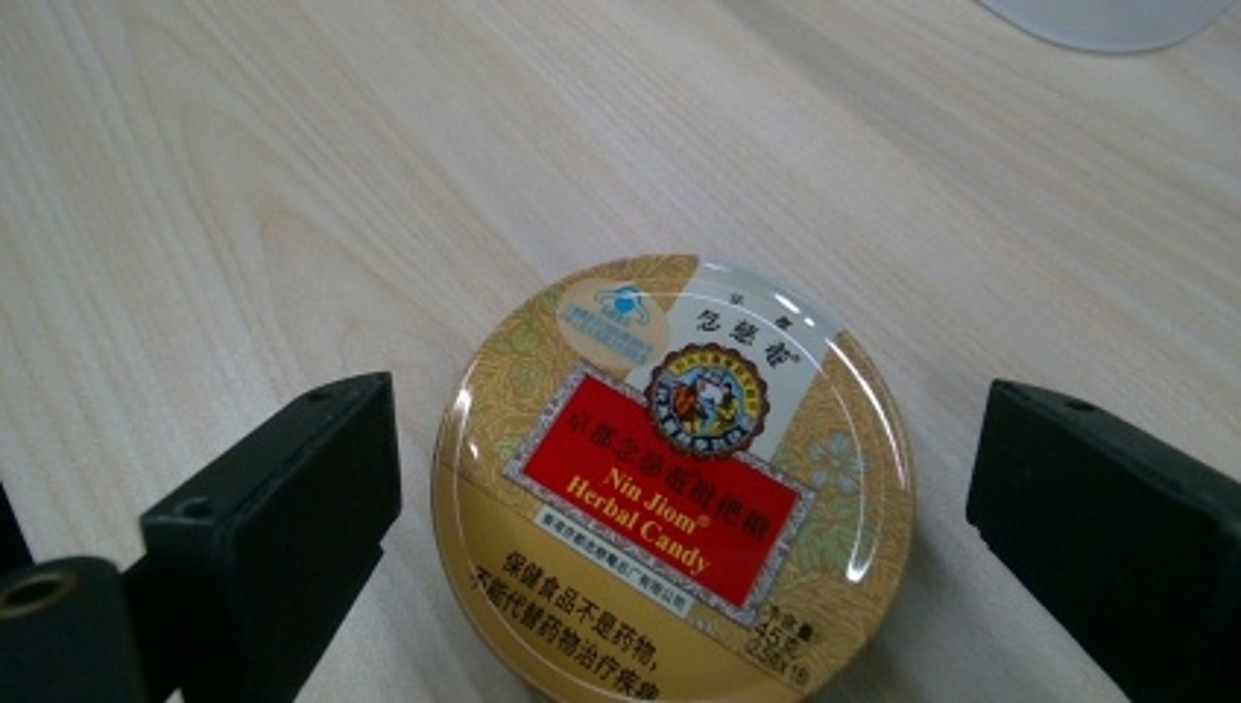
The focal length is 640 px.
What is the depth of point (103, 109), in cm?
15.7
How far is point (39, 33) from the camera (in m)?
0.169
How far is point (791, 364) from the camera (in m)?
0.098
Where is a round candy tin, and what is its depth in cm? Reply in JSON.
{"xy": [674, 484], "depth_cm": 9.2}
